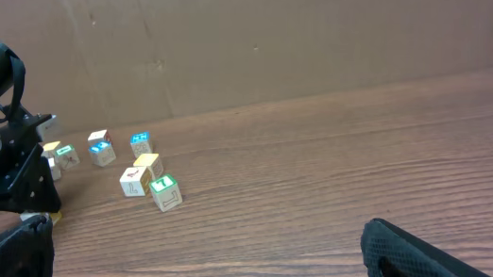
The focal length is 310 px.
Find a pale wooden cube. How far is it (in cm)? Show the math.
Position in the image: (136, 178)
Opposite edges: (135, 167), (135, 196)
Apparent size = 196 - 167 = 29 px
Actual size ≈ 4.0 cm
Distance = focal length × actual size / apparent size = 310 × 4.0 / 29 = 42.8 cm
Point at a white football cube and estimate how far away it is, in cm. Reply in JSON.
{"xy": [66, 156], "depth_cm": 53.4}
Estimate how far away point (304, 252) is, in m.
0.293
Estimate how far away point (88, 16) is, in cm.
57.6
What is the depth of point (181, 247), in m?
0.331
